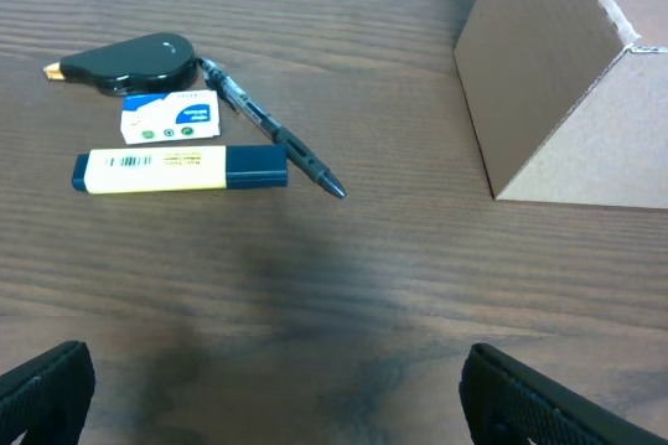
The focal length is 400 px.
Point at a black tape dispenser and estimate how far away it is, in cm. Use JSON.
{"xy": [143, 65], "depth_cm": 25.3}
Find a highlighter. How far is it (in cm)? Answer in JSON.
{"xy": [143, 170], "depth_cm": 21.5}
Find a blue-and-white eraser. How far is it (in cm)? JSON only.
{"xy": [165, 117], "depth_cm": 23.3}
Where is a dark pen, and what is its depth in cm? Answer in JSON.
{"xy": [219, 83], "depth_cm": 26.0}
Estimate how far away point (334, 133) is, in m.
0.252
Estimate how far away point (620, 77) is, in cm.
15.4
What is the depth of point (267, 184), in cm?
22.0
